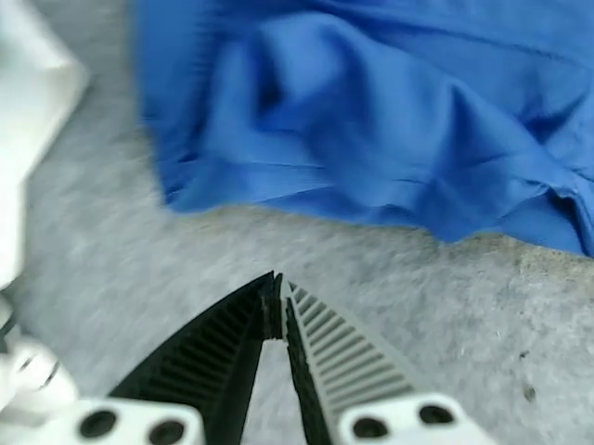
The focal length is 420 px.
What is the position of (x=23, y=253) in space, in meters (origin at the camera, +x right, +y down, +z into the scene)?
(-0.110, 0.014, 0.176)

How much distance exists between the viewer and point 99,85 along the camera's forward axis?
0.512 feet

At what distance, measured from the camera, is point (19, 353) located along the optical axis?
0.596 ft

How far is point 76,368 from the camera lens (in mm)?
194

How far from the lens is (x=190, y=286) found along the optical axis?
0.180 meters

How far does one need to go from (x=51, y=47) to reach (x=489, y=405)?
235 mm

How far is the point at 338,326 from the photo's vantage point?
101 mm

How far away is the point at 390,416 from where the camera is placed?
0.237 feet

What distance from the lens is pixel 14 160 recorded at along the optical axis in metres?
0.157

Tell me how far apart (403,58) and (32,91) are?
0.417 feet

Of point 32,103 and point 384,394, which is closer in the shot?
point 384,394

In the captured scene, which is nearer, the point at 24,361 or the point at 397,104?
the point at 397,104

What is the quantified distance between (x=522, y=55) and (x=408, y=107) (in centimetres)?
3.9

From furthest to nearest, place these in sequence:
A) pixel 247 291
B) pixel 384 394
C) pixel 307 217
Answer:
pixel 307 217
pixel 247 291
pixel 384 394

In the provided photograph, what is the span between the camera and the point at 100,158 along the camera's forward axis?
0.165 metres

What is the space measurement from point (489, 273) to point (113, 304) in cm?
15.8

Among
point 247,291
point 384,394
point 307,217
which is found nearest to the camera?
point 384,394

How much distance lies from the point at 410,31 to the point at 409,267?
86mm

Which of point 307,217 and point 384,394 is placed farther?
point 307,217

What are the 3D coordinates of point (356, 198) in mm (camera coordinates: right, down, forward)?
(22, -7, 138)

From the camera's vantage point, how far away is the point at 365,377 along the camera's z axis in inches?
3.31

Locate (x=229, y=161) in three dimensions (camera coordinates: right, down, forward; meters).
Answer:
(-0.018, -0.018, 0.130)

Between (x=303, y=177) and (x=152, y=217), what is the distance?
7.1cm
